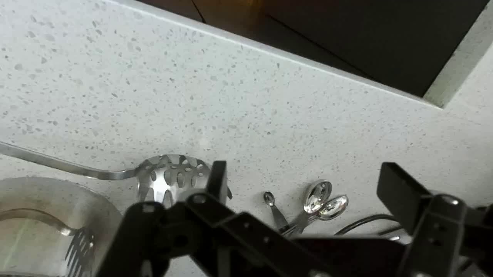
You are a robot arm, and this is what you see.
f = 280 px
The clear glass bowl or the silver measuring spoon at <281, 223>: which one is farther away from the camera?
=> silver measuring spoon
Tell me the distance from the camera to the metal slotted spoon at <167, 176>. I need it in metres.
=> 0.264
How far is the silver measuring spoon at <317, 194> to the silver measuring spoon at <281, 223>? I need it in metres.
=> 0.062
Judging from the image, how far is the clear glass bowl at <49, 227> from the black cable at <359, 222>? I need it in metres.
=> 0.384
